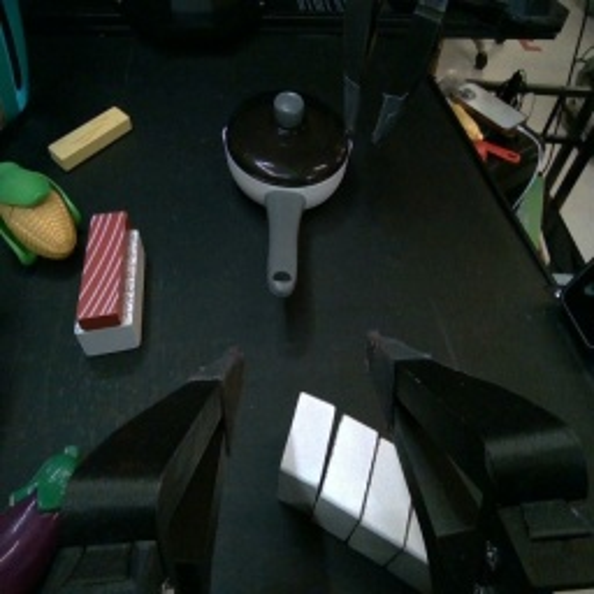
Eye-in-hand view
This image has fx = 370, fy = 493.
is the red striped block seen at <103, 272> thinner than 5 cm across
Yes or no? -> yes
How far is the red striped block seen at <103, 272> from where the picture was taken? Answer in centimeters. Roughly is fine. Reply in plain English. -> The estimated depth of the red striped block seen at <103, 272> from the camera is 23 cm.
